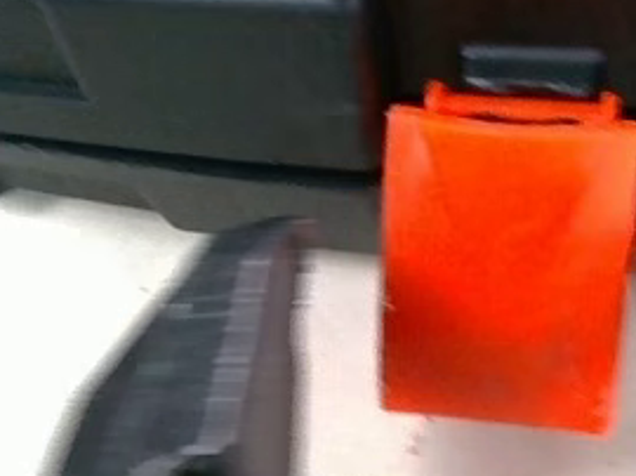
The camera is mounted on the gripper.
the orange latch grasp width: 2.7cm
